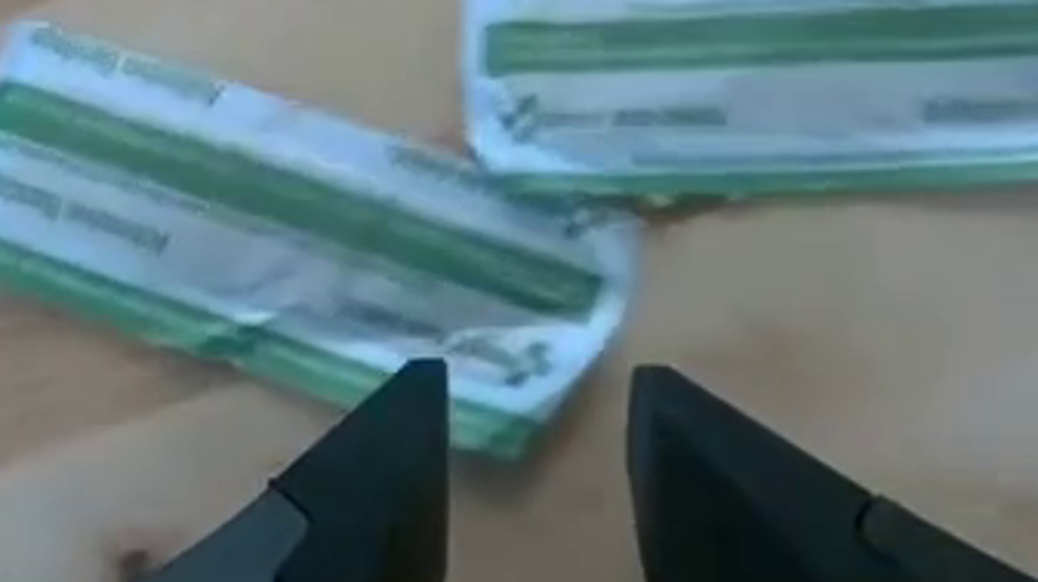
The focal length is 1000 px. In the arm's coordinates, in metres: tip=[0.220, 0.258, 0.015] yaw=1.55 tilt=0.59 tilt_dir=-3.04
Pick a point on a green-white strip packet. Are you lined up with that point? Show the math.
Green-white strip packet: at (281, 241)
Going straight down, the gripper lands at: (554, 432)
Offset right in the image: about -0.038 m
Offset up in the image: about 0.026 m
Image right, in the arm's axes = (cos(yaw), sin(yaw)) = (cos(1.55), sin(1.55)) = (0.021, 1.000)
Image up, in the arm's axes = (-sin(yaw), cos(yaw)) = (-1.000, 0.021)
Move = offset right * image right + offset up * image up = -0.038 * (0.021, 1.000) + 0.026 * (-1.000, 0.021) = (-0.027, -0.037) m
Target = tip + move = (0.220, 0.258) + (-0.027, -0.037) = (0.193, 0.221) m
Distance to move = sqrt((-0.027)^2 + (-0.037)^2) = 0.046 m
Lined up (within 0.02 m)? 0.046 >= 0.02, so no
